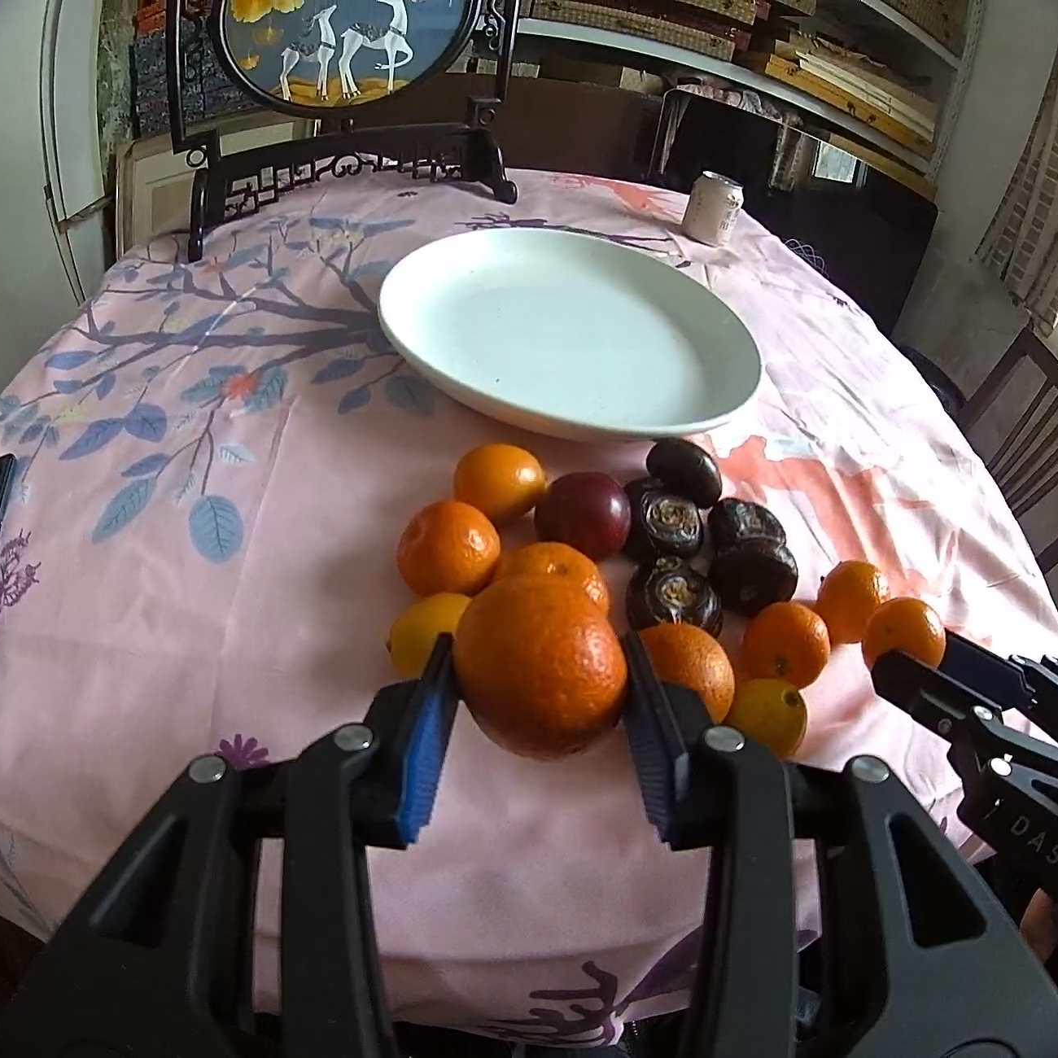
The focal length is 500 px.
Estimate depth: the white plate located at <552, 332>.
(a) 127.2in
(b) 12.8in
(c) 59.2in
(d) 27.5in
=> (b) 12.8in
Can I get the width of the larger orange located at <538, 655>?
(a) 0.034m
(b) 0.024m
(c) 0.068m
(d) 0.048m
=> (a) 0.034m
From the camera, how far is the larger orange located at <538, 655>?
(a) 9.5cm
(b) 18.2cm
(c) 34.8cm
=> (a) 9.5cm
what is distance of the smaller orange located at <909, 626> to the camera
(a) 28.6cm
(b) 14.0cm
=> (b) 14.0cm
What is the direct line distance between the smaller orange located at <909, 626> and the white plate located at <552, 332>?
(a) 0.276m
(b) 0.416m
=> (a) 0.276m
